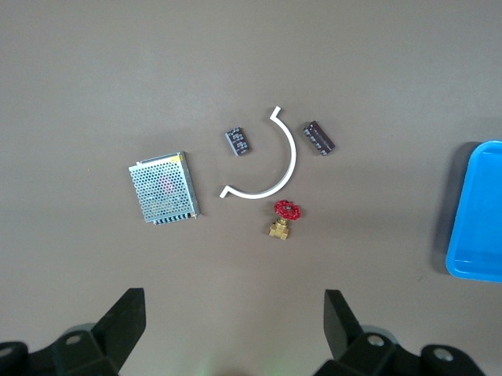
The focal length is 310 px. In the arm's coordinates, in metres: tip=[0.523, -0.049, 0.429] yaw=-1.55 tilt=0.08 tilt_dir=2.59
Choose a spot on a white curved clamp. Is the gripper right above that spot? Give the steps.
White curved clamp: pixel (276, 188)
Where the gripper would land: (258, 187)
Offset right in the image ≈ 0.034 m
Offset up in the image ≈ 0.002 m
Image right, in the arm's axes = (cos(yaw), sin(yaw)) = (cos(-1.55), sin(-1.55)) = (0.021, -1.000)
Image up, in the arm's axes = (-sin(yaw), cos(yaw)) = (1.000, 0.021)
Move = offset right × image right + offset up × image up = 0.034 × (0.021, -1.000) + 0.002 × (1.000, 0.021) = (0.003, -0.034) m
Goal = tip + move = (0.523, -0.049) + (0.003, -0.034) = (0.526, -0.083) m
Length of the move = √(0.003² + (-0.034)²) = 0.034 m
Lined up (within 0.02 m)? 0.034 ≥ 0.02, so no
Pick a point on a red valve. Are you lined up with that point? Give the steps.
Red valve: pixel (285, 207)
Where the gripper would land: (258, 187)
Offset right in the image ≈ 0.050 m
Offset up in the image ≈ -0.033 m
Image right, in the arm's axes = (cos(yaw), sin(yaw)) = (cos(-1.55), sin(-1.55)) = (0.021, -1.000)
Image up, in the arm's axes = (-sin(yaw), cos(yaw)) = (1.000, 0.021)
Move = offset right × image right + offset up × image up = 0.050 × (0.021, -1.000) + (-0.033) × (1.000, 0.021) = (-0.032, -0.051) m
Goal = tip + move = (0.523, -0.049) + (-0.032, -0.051) = (0.491, -0.100) m
Length of the move = √((-0.032)² + (-0.051)²) = 0.060 m
Lined up (within 0.02 m)? 0.060 ≥ 0.02, so no
